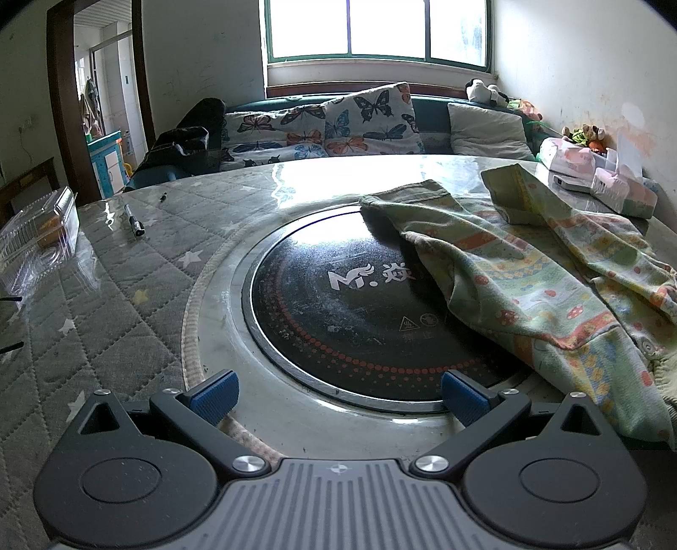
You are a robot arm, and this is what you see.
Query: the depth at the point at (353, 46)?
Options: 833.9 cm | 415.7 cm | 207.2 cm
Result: 207.2 cm
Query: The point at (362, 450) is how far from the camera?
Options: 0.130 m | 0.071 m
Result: 0.130 m
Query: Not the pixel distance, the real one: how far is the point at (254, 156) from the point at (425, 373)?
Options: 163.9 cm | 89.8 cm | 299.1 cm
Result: 163.9 cm
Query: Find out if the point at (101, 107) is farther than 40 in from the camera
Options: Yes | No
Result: Yes
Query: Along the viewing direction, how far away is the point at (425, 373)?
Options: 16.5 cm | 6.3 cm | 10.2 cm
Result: 16.5 cm
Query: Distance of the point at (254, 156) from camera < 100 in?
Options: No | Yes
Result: Yes
